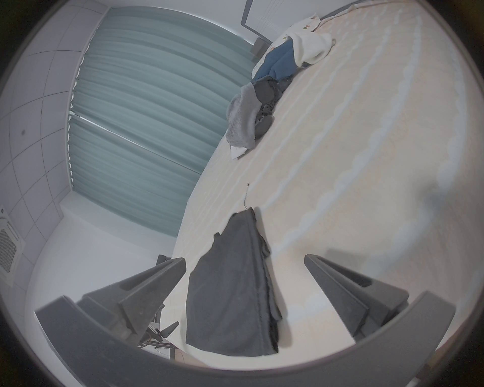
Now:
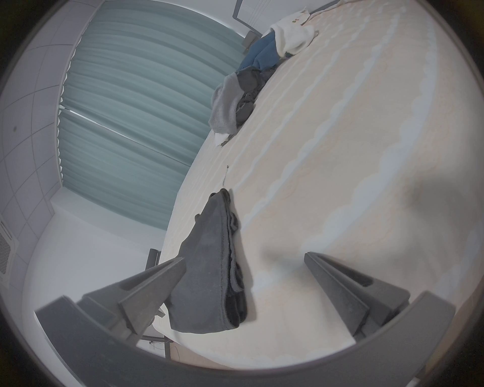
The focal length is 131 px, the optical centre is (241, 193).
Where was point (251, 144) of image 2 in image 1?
[275, 163]
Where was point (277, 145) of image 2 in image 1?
[308, 170]
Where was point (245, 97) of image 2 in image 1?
[263, 109]
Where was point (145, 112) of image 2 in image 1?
[155, 120]
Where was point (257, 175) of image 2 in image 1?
[287, 200]
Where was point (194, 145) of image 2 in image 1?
[204, 153]
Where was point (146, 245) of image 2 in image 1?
[154, 250]
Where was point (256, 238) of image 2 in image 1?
[291, 269]
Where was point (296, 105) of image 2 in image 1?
[326, 126]
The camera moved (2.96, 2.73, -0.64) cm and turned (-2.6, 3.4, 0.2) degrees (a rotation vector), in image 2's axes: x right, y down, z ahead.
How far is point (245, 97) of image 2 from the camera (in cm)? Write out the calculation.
Same point in image 1: (263, 109)
Lens distortion: too large to triangulate
Depth: about 33.0 cm
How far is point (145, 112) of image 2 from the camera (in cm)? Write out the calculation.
Same point in image 1: (155, 120)
Lens distortion: too large to triangulate
Depth: about 117.2 cm
